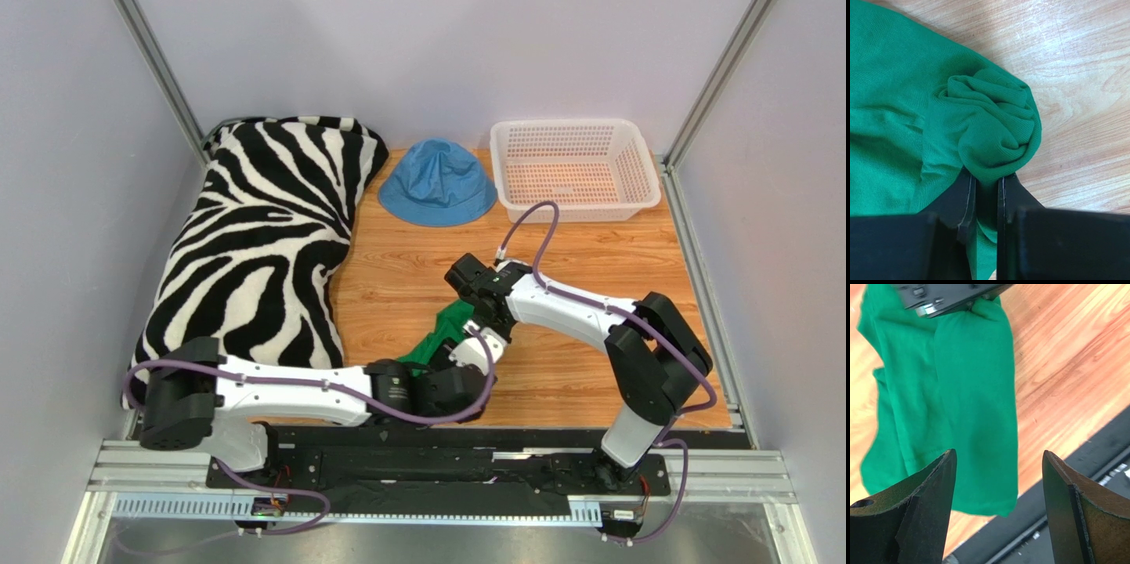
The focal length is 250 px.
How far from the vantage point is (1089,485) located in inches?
3.67

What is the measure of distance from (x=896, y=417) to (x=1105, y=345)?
20.6 centimetres

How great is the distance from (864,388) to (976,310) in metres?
0.139

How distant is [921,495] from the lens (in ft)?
0.276

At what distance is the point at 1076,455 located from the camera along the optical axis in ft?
0.794

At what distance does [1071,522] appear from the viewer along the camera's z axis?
0.287 feet

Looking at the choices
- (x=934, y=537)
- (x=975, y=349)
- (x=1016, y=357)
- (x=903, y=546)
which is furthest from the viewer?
(x=1016, y=357)

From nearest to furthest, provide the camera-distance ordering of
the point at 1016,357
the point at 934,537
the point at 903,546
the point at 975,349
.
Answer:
the point at 903,546 < the point at 934,537 < the point at 975,349 < the point at 1016,357

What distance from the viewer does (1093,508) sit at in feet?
0.227

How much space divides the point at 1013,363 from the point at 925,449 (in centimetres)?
11.5

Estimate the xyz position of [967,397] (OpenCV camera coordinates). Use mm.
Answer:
(-20, -24, 229)

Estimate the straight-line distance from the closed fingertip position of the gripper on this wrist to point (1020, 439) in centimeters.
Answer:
9.9

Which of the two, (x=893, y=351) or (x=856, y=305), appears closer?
(x=893, y=351)

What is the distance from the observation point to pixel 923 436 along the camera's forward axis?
0.794 feet

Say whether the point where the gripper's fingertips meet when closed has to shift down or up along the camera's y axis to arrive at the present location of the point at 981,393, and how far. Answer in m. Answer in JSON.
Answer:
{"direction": "up", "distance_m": 0.048}

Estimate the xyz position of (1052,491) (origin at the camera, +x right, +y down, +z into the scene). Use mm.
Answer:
(30, 32, 117)

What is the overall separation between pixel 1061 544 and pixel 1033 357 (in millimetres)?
180

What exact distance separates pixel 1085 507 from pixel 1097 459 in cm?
18.5

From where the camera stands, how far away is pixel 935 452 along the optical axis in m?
0.246

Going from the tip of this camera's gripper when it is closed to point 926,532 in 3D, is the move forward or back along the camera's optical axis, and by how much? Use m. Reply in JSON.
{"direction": "back", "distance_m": 0.058}

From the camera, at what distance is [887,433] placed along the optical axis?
9.69 inches

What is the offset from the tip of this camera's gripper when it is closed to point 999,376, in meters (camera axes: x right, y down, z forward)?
(0.003, -0.062, 0.072)

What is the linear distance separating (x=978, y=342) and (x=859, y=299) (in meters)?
0.140

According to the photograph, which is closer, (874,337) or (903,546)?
(903,546)

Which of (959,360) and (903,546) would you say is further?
(959,360)

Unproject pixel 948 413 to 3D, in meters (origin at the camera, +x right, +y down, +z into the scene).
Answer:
(-0.038, -0.009, 0.235)

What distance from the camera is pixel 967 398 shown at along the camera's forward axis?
22.8 centimetres
